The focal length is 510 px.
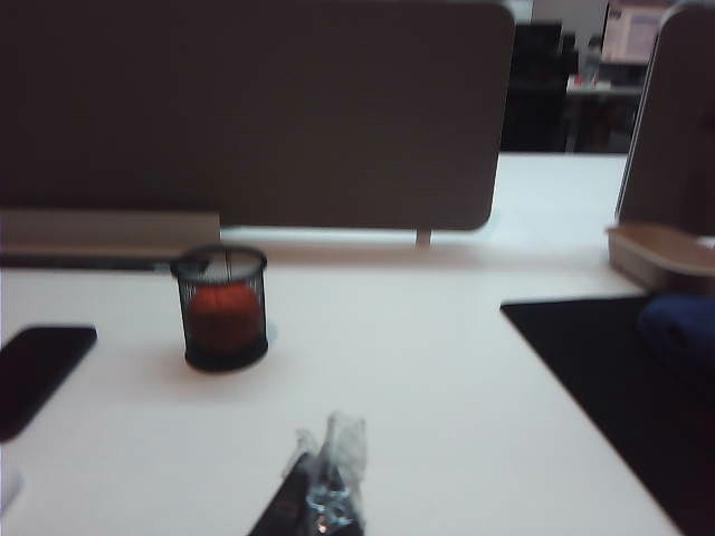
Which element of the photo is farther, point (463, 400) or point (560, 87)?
point (560, 87)

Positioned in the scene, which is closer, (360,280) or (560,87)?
(360,280)

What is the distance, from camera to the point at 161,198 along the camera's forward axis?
2.619ft

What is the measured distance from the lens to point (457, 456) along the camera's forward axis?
1.338 feet

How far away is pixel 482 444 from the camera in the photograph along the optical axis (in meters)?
0.420

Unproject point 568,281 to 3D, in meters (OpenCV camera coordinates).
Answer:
(0.287, 0.022, 0.717)

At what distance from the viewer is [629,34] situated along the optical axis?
4119mm

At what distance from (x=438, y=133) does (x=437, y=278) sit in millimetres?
215

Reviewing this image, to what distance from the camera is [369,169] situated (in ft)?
2.539

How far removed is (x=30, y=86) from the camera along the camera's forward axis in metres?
0.720

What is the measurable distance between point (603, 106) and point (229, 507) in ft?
15.435

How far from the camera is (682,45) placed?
69.6cm

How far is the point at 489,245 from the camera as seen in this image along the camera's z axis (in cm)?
85.1

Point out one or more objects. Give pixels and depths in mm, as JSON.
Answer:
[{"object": "case", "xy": [5, 491], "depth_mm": 361}, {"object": "black mat", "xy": [616, 379], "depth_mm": 502}]

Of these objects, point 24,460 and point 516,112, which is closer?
point 24,460

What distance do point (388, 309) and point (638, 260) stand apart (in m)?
0.359

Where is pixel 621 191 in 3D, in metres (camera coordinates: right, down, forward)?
(0.415, -0.121, 0.822)

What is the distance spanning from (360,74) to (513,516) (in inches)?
22.71
